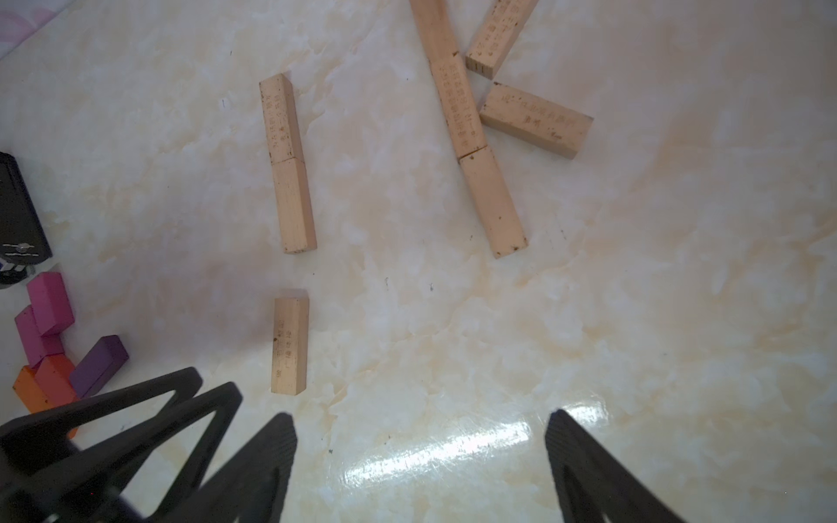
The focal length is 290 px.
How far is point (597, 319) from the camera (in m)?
0.210
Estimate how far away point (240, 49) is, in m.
0.293
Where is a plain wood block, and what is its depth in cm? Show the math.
Location: (518, 113)
Opposite edges: (485, 101), (584, 139)
Span in pixels = √((584 - 485)² + (139 - 101)²) = 106 px
Real span ≈ 7.4 cm
Depth = focal length · real span / span in pixels = 290 · 7.4 / 106 = 20.2 cm
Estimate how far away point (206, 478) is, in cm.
27.7
